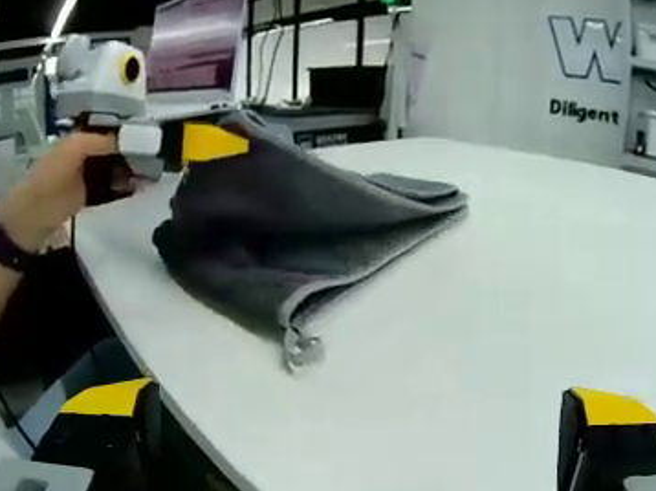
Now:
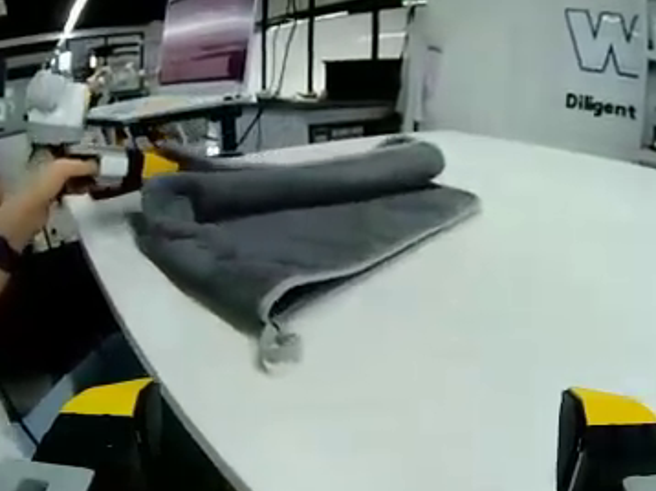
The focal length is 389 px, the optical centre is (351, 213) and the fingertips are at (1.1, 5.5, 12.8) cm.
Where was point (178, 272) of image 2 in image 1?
[193, 280]
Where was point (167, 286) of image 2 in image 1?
[180, 293]
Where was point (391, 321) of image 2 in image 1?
[392, 324]
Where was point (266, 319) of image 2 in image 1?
[287, 324]
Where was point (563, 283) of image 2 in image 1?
[548, 285]
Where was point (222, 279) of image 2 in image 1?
[239, 286]
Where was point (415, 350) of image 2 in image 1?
[415, 351]
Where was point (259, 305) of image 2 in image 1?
[279, 310]
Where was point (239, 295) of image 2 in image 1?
[258, 301]
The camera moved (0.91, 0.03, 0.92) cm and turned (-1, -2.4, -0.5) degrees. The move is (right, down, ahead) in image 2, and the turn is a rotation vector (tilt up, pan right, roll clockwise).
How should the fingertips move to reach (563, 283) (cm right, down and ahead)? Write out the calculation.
Same point in image 1: (548, 285)
Lens distortion: too large to triangulate
Depth by eye: about 28.7 cm
Right of the camera: about 17.7 cm
Down from the camera: about 5.8 cm
Offset = (right, down, depth) - fingertips = (17.7, 5.8, 28.7) - (1.1, 5.5, 12.8) = (16.6, 0.3, 15.9) cm
Between the fingers? no
